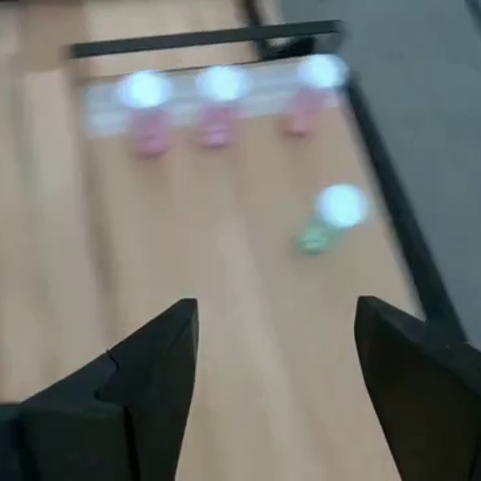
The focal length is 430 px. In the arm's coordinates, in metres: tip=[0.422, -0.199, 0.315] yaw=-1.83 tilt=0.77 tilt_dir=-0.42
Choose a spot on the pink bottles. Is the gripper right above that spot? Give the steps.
Pink bottles: at (215, 110)
Where the gripper would land: (213, 380)
Offset right in the image ~ -0.008 m
Offset up in the image ~ 0.154 m
Image right, in the arm's axes = (cos(yaw), sin(yaw)) = (cos(-1.83), sin(-1.83)) = (-0.256, -0.967)
Image up, in the arm's axes = (-sin(yaw), cos(yaw)) = (0.967, -0.256)
Move = offset right * image right + offset up * image up = -0.008 * (-0.256, -0.967) + 0.154 * (0.967, -0.256) = (0.151, -0.032) m
New position = tip + move = (0.422, -0.199) + (0.151, -0.032) = (0.573, -0.231) m
Length of the move = sqrt(0.151**2 + (-0.032)**2) = 0.154 m
Lined up (within 0.02 m)? 0.154 >= 0.02, so no
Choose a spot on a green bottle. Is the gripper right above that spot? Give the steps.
Green bottle: at (332, 219)
Where the gripper would land: (213, 380)
Offset right in the image ~ 0.058 m
Offset up in the image ~ 0.081 m
Image right, in the arm's axes = (cos(yaw), sin(yaw)) = (cos(-1.83), sin(-1.83)) = (-0.256, -0.967)
Image up, in the arm's axes = (-sin(yaw), cos(yaw)) = (0.967, -0.256)
Move = offset right * image right + offset up * image up = 0.058 * (-0.256, -0.967) + 0.081 * (0.967, -0.256) = (0.063, -0.077) m
New position = tip + move = (0.422, -0.199) + (0.063, -0.077) = (0.485, -0.276) m
Length of the move = sqrt(0.063**2 + (-0.077)**2) = 0.099 m
Lined up (within 0.02 m)? 0.099 >= 0.02, so no
